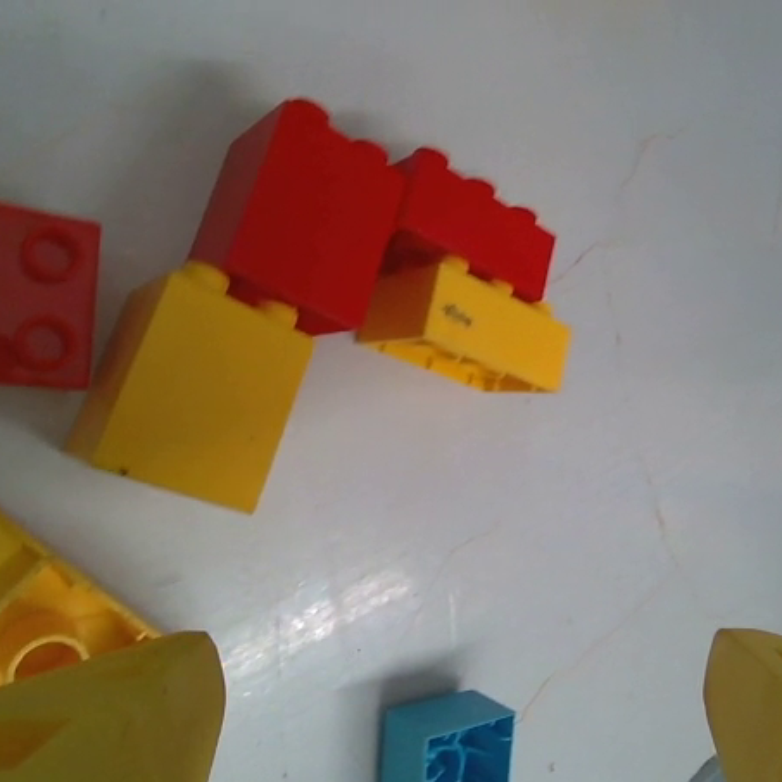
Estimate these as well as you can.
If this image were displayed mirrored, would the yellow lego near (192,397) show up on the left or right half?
Right
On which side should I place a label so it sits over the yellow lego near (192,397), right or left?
Left
